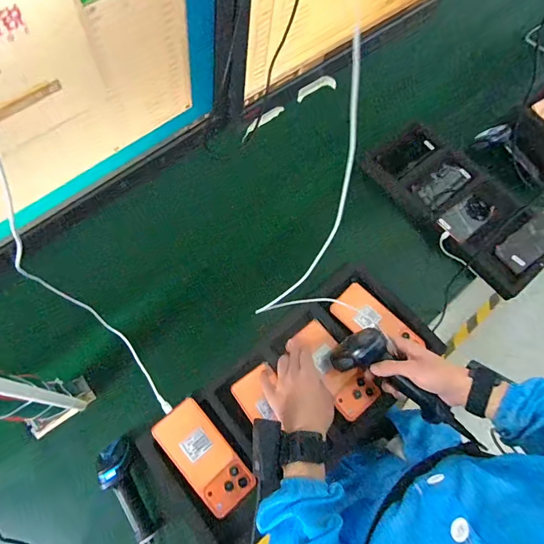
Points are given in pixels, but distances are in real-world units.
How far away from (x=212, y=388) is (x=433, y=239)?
61.3cm

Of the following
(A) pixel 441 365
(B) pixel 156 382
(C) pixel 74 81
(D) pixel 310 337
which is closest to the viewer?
(C) pixel 74 81

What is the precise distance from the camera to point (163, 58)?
0.942 feet

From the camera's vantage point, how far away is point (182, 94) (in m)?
0.337

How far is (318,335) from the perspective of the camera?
0.636 m

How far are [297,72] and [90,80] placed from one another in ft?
0.821

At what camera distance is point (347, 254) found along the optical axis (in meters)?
0.676

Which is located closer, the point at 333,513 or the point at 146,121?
the point at 146,121

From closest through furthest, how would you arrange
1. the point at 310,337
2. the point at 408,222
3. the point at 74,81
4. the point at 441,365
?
1. the point at 74,81
2. the point at 441,365
3. the point at 310,337
4. the point at 408,222

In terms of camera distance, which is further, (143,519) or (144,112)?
(143,519)

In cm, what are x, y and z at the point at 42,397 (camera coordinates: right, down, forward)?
(-36.7, 20.0, 55.4)

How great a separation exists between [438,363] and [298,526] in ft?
0.902

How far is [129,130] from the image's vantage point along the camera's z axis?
13.07 inches

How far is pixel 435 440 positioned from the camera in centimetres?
58.3

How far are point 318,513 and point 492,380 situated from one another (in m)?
0.271

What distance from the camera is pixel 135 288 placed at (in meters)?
0.561

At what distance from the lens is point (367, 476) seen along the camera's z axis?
0.546 metres

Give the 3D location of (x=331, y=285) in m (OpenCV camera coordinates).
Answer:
(0.106, 0.026, 0.669)

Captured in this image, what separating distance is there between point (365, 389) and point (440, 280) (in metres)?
0.357

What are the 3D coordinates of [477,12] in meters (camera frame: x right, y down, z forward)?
(0.504, -0.638, 0.948)

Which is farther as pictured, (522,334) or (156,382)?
(522,334)

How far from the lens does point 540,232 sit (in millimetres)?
904

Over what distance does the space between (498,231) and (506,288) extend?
140 millimetres
